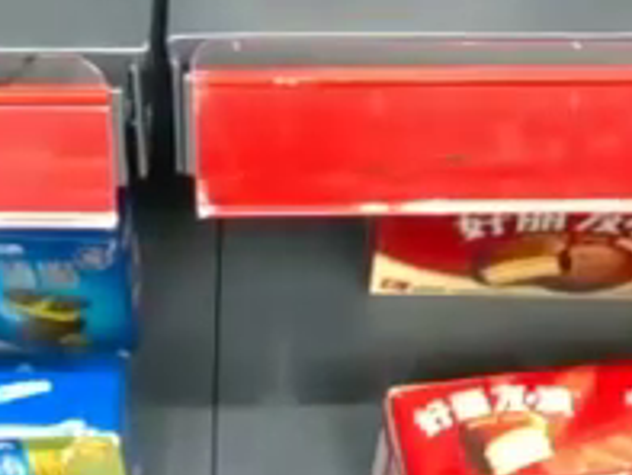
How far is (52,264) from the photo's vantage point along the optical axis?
59.2cm

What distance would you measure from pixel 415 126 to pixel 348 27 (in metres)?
0.033

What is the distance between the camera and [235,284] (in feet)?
2.363

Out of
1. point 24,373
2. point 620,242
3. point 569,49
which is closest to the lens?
point 569,49

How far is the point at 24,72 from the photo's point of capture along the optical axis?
0.273m

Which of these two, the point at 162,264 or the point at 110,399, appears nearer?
the point at 110,399

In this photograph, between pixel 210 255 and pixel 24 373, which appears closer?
pixel 24 373

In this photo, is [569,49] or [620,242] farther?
[620,242]

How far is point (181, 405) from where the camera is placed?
671 millimetres

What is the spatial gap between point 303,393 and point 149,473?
109 mm

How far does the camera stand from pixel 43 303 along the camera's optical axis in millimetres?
621

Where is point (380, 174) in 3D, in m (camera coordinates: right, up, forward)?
(0.018, 0.018, 0.300)

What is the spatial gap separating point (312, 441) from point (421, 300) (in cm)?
12.6

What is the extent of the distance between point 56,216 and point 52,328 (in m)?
0.364

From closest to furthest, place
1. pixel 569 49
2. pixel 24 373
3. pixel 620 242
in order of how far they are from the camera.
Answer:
pixel 569 49, pixel 24 373, pixel 620 242

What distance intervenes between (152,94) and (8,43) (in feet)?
0.134

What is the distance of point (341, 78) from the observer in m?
0.279

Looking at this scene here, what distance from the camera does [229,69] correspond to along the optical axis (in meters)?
0.276

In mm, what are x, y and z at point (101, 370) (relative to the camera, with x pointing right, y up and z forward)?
(-112, -68, 546)

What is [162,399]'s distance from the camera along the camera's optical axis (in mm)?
673

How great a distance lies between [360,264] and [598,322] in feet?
0.532

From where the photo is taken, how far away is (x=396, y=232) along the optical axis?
677 millimetres

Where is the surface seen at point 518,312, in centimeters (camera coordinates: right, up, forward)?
(13.4, -4.9, 72.0)
